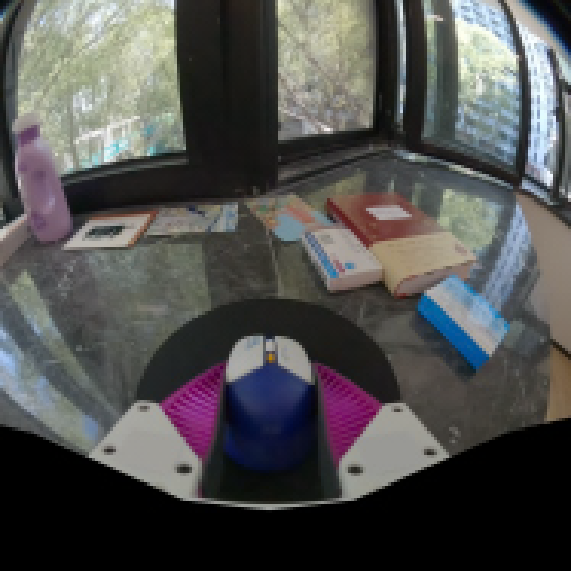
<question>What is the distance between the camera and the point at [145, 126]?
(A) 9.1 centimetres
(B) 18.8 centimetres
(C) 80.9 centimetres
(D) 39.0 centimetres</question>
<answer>D</answer>
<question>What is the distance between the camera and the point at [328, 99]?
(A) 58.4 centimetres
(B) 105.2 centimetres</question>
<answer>A</answer>
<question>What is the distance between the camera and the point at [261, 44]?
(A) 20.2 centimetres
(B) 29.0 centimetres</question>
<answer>B</answer>
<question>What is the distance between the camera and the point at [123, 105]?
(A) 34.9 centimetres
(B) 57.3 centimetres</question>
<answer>A</answer>
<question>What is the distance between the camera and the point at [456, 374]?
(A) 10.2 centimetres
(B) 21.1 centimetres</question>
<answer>B</answer>
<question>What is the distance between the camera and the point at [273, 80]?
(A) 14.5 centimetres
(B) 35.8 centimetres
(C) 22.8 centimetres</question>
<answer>B</answer>
